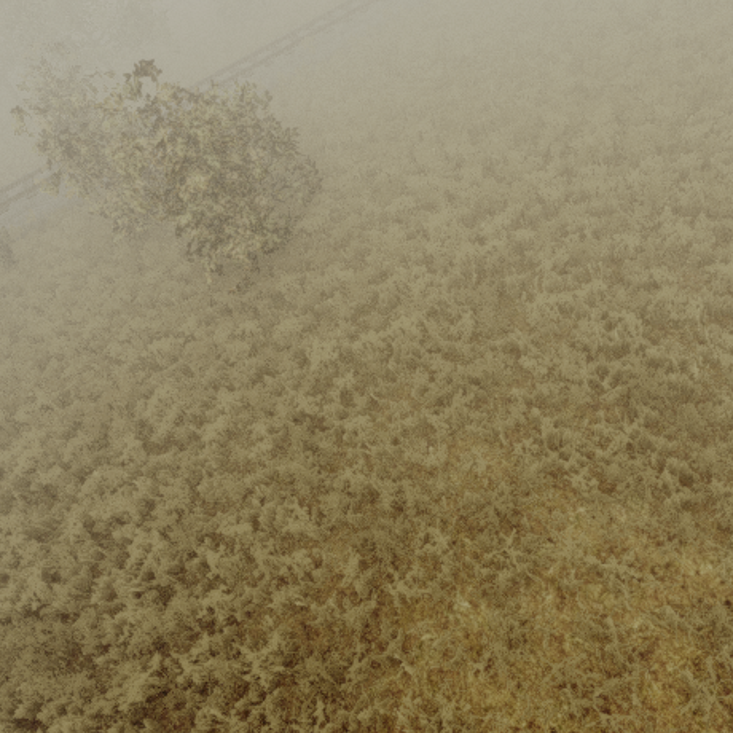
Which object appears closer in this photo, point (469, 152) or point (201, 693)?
point (201, 693)

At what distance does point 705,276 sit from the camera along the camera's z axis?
7868 mm

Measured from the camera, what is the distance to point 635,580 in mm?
5929

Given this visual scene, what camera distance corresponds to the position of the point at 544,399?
781 cm

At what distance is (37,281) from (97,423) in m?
7.24

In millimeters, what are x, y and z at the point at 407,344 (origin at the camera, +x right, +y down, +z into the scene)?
(737, -422, 8953)

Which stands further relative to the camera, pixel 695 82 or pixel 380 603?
pixel 695 82

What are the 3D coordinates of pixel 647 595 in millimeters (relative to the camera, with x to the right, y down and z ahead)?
(3232, 2573, 5988)

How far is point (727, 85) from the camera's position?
1080cm

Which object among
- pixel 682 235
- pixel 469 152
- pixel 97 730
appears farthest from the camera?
pixel 469 152

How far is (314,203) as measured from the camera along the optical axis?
12.9 m

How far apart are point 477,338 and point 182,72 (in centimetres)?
2360

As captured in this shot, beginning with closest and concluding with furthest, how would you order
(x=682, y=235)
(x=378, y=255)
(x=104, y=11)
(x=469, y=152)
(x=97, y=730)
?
1. (x=97, y=730)
2. (x=682, y=235)
3. (x=378, y=255)
4. (x=469, y=152)
5. (x=104, y=11)

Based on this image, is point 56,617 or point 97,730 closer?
point 97,730

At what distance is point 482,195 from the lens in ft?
35.3

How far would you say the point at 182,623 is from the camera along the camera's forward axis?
758 centimetres

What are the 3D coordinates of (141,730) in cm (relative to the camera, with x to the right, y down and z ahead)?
(-259, 417, 663)

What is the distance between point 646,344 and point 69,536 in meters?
9.48

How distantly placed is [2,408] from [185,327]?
452 centimetres

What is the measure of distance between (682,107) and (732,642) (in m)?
10.5

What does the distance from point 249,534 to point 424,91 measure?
42.9ft

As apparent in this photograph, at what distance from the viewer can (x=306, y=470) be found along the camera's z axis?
7.93 metres

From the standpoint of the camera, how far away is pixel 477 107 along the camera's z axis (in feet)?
44.3
